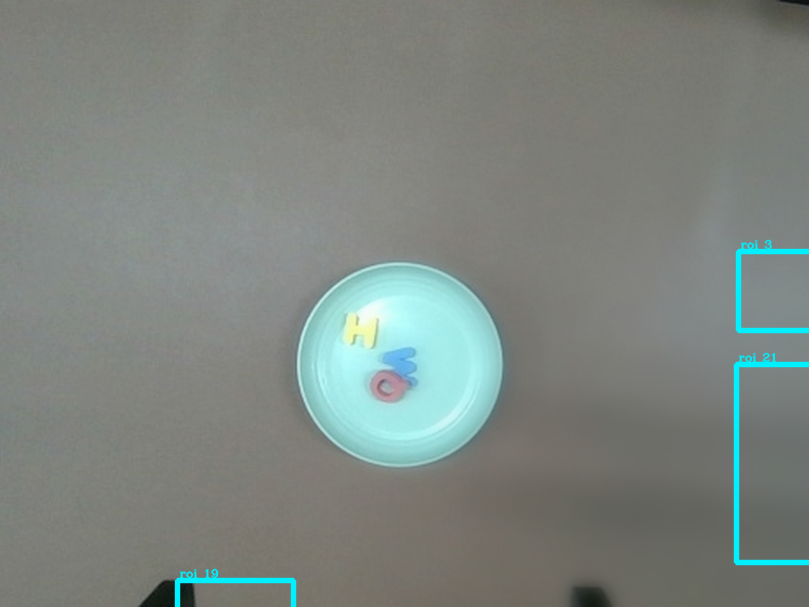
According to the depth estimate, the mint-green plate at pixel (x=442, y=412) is 642 mm from the camera.
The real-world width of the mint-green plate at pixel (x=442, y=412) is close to 203 mm.
